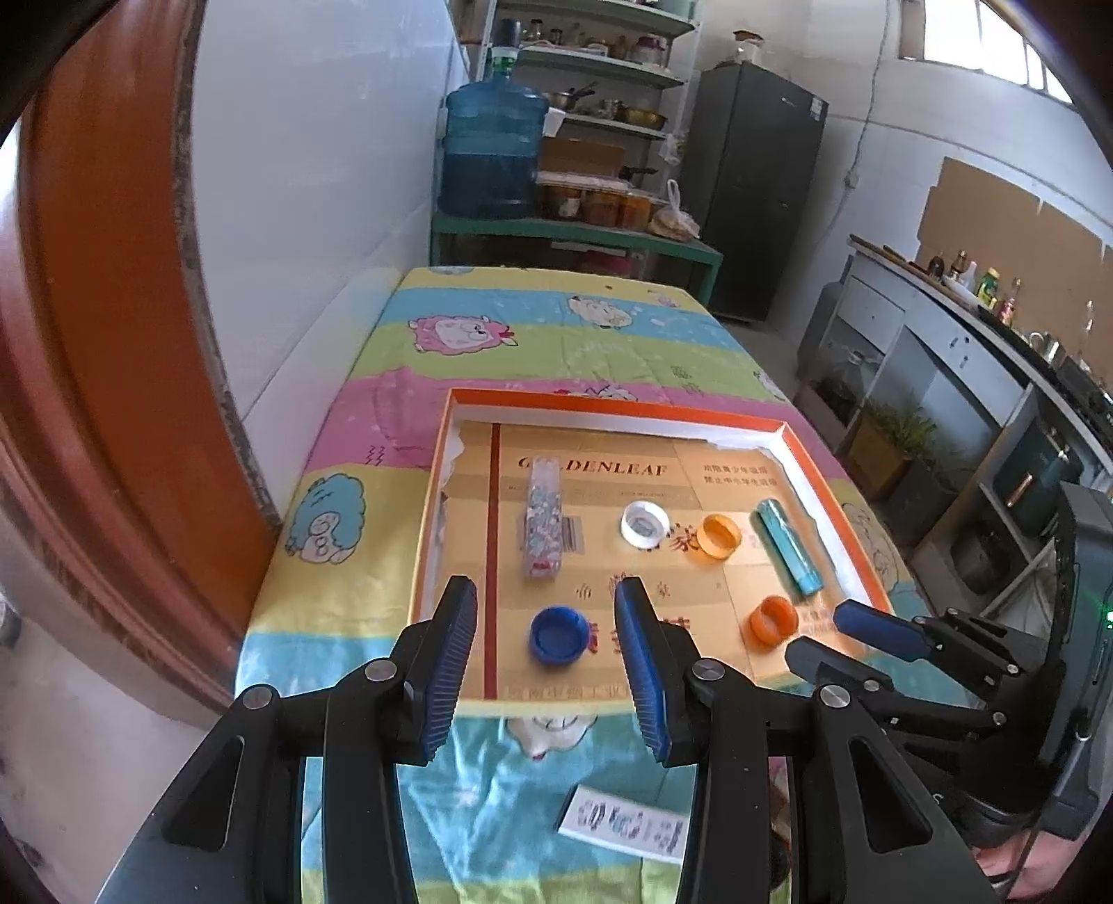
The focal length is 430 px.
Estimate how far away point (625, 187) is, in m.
0.977
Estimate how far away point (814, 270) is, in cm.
184.4
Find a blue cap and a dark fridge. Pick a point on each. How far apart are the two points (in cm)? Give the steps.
Blue cap: pixel (558, 632), depth ≈ 21.0 cm
Dark fridge: pixel (736, 139), depth ≈ 143.2 cm
Difference in the image plane ≈ 191.3 cm
Depth difference = 143.2 - 21.0 = 122.2 cm
Total distance = √(difference in the image plane² + depth difference²) = √(191.3² + 122.2²) = 227.0 cm
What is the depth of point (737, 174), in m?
1.571
